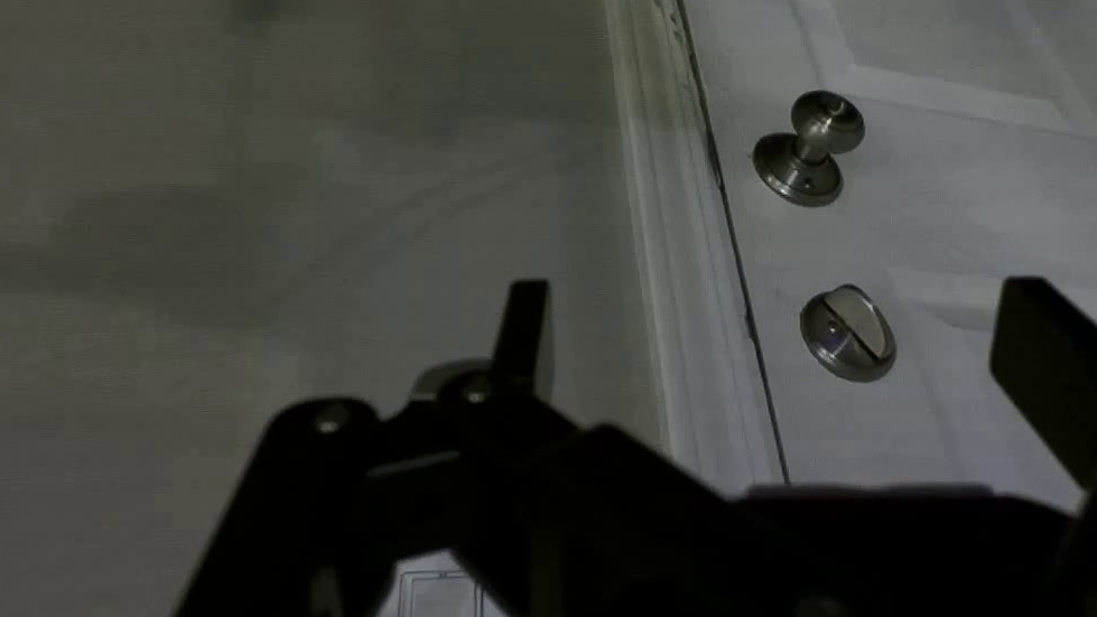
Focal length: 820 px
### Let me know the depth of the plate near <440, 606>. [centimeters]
34.0cm

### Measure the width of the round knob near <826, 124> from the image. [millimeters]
47mm

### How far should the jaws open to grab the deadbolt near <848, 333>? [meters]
0.048m

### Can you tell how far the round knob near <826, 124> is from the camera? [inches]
22.0in

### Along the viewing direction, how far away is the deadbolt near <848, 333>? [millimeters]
504mm

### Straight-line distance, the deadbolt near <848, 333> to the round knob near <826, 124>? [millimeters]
146mm

